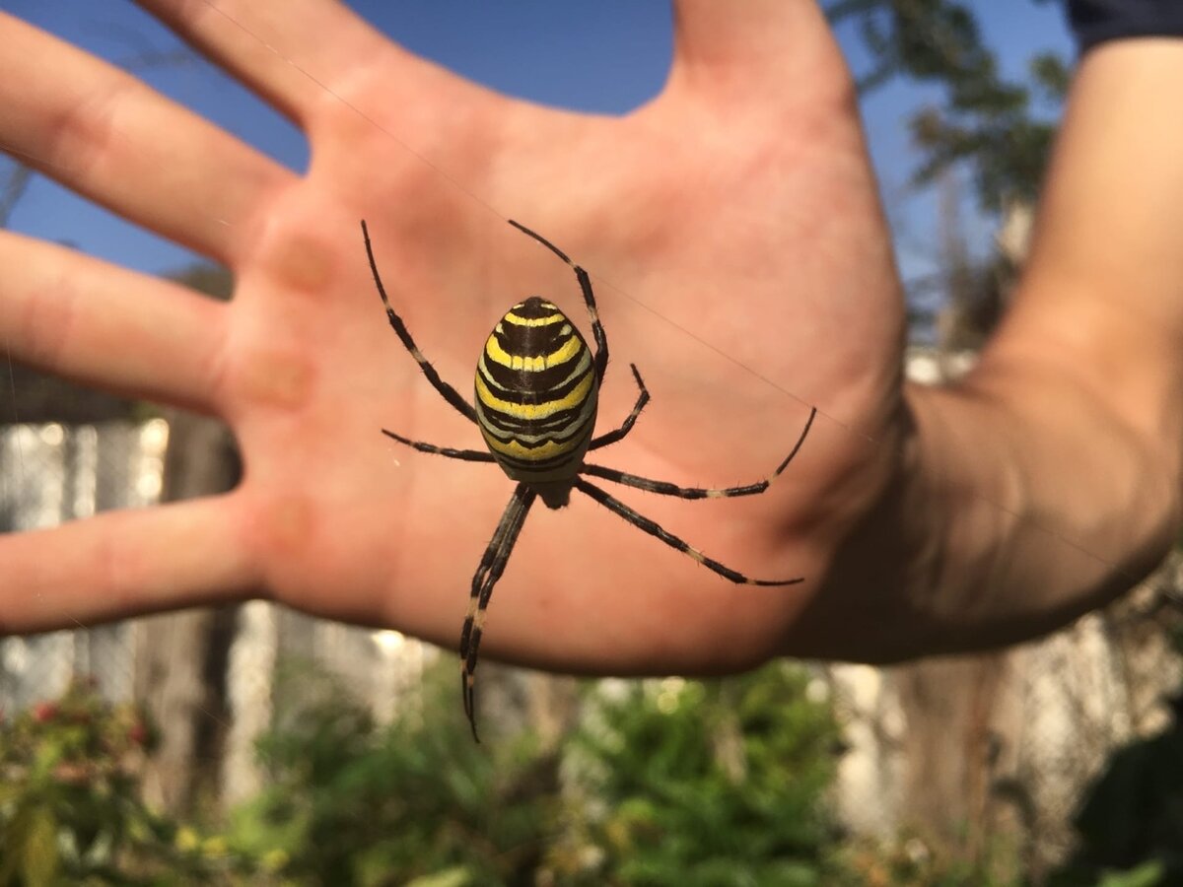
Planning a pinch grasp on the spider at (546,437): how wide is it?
Roughly 4.7 centimeters.
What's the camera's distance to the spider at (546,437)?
Roughly 16.6 centimeters.
